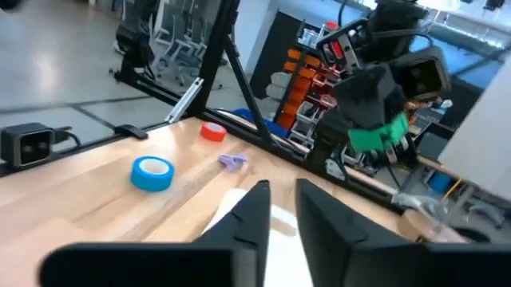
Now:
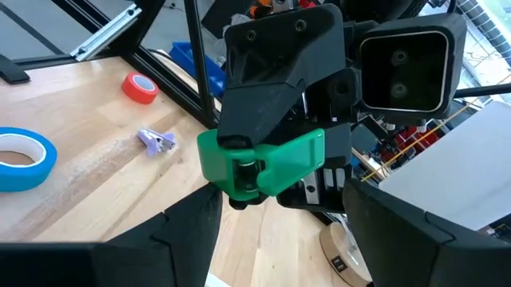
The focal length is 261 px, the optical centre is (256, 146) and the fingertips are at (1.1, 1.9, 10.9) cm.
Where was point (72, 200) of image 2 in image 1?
[189, 194]
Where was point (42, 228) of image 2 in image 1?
[176, 208]
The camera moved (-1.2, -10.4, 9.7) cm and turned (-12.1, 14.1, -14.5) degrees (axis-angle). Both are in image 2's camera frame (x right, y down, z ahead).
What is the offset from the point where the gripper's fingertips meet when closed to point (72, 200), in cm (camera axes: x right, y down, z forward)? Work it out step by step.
In image 1: (189, 194)
Lens distortion: small
Corrected for the turn = (189, 194) rotated by (12.1, -14.1, 14.5) degrees = (112, 112)
Shift in y = 112 - 200 = -88 px
Pixels from centre = 112 - 146 = -34 px
Depth = (focal length * move down - pixels from centre * move ahead) / shift = (261 * (-10.4) - (-34) * 9.7) / (-88) = (-2714.4 - (-329.8)) / (-88) = -2384.6 / (-88) = 27.1 cm
Right of the camera ~ -19.4 cm
Down from the camera ~ 5.7 cm
From the fingertips = (right, down, depth) - fingertips = (-19.4, 5.7, 27.1) - (1.1, 1.9, 10.9) = (-20.5, 3.8, 16.2) cm
Between the fingers? no
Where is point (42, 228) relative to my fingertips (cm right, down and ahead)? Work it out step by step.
In image 1: (176, 208)
Lens distortion: small
Corrected for the turn = (176, 208) rotated by (12.1, -14.1, 14.5) degrees = (94, 123)
Shift in y = 123 - 228 = -105 px
Pixels from centre = 123 - 146 = -23 px
Depth = (focal length * move down - pixels from centre * move ahead) / shift = (261 * (-10.4) - (-23) * 9.7) / (-105) = (-2714.4 - (-223.1)) / (-105) = -2491.3 / (-105) = 23.7 cm
Right of the camera ~ -19.7 cm
Down from the camera ~ 7.6 cm
From the fingertips = (right, down, depth) - fingertips = (-19.7, 7.6, 23.7) - (1.1, 1.9, 10.9) = (-20.8, 5.7, 12.8) cm
Between the fingers? no
